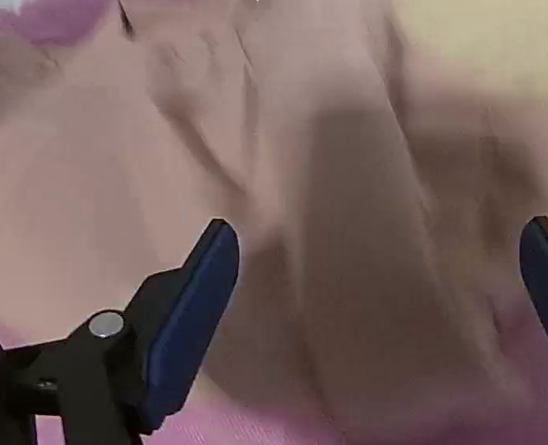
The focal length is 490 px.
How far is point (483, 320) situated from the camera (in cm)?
17.1

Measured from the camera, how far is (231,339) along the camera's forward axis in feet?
0.692

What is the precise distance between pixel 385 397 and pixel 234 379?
2.50 inches

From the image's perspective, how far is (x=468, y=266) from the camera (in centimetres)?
18.6

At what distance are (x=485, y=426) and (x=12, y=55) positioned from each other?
0.498 metres

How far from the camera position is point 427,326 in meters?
0.177

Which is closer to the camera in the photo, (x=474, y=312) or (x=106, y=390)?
(x=106, y=390)

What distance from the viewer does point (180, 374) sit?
0.087 metres

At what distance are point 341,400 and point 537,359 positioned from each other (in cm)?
7.3

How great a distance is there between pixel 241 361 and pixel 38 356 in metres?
0.129

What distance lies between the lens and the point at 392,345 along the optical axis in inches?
7.07

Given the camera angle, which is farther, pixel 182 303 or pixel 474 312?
pixel 474 312

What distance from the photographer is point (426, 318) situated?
0.178m

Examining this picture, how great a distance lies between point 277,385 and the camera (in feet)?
0.635

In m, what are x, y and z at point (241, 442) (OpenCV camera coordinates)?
(-0.017, 0.090, 0.185)

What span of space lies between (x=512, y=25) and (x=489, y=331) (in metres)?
0.141

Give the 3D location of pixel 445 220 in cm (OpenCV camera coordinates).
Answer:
(7.2, 0.1, 19.9)

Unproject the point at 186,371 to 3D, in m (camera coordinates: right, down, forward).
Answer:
(-0.017, 0.028, 0.089)

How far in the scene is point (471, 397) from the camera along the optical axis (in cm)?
15.7
